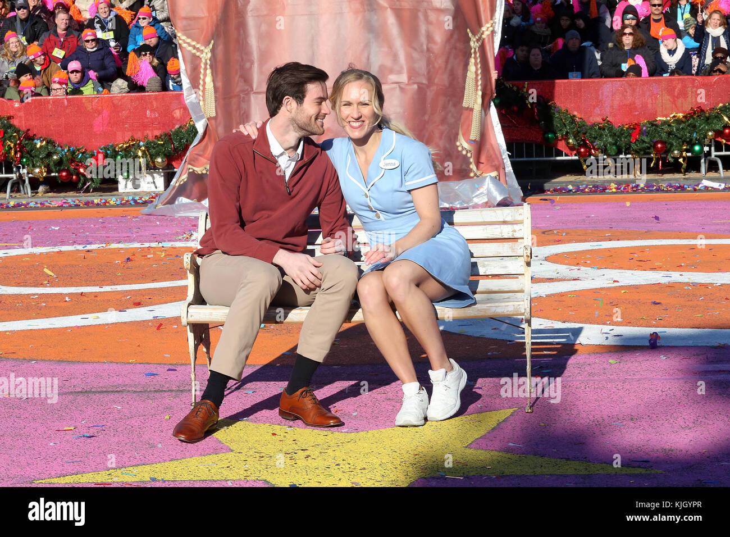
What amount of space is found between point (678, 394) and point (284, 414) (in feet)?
6.61

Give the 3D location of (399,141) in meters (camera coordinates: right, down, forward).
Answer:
(0.18, -0.65, 4.70)

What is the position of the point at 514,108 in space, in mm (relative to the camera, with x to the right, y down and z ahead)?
(2607, -2793, 15859)

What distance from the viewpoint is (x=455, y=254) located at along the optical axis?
4641 millimetres

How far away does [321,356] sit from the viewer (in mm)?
4473

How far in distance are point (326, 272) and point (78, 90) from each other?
13.9 meters

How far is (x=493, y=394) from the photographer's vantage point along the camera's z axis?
15.9ft

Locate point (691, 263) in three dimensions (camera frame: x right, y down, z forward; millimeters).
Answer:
(3016, -49, 8406)

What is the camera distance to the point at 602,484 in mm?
3537

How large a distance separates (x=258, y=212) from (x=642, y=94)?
12787mm

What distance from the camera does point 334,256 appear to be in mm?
4609

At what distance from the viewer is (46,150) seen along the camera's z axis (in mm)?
16203

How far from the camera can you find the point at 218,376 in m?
4.35

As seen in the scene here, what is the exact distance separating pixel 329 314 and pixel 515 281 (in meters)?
1.09

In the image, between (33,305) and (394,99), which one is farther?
(394,99)

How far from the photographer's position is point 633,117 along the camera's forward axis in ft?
52.6

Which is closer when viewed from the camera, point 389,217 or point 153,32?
point 389,217

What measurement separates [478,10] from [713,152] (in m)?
5.81

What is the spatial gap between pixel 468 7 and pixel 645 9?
6.87 meters

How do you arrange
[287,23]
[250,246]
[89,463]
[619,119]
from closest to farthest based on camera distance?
[89,463] < [250,246] < [287,23] < [619,119]

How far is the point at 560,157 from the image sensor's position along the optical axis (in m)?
16.4

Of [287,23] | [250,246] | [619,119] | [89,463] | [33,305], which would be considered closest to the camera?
[89,463]

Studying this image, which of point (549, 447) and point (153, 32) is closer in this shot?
point (549, 447)
